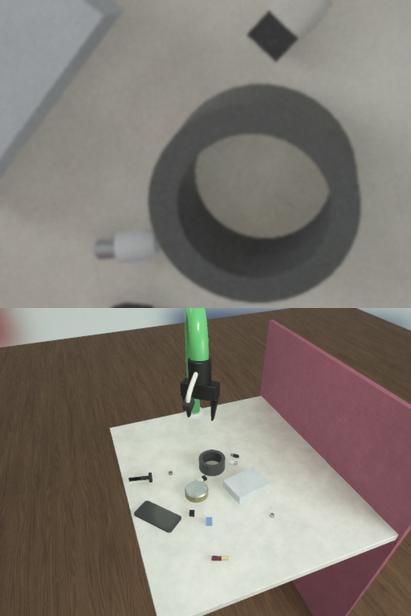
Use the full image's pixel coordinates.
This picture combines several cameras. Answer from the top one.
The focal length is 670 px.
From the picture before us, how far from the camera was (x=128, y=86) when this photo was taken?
1.214 ft

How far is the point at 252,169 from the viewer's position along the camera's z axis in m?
0.372

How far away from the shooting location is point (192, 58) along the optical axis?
1.177ft

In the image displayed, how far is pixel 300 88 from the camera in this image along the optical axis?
353 mm

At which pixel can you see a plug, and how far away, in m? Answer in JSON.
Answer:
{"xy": [289, 16], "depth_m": 0.326}

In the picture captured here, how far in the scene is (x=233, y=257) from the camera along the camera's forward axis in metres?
0.357

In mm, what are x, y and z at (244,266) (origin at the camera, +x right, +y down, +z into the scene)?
(21, 59, 350)

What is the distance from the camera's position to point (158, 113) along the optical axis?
0.372m

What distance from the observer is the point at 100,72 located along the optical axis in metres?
0.370

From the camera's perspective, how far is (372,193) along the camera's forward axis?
1.194 feet

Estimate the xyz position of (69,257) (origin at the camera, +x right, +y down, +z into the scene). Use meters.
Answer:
(-0.078, 0.060, 0.408)
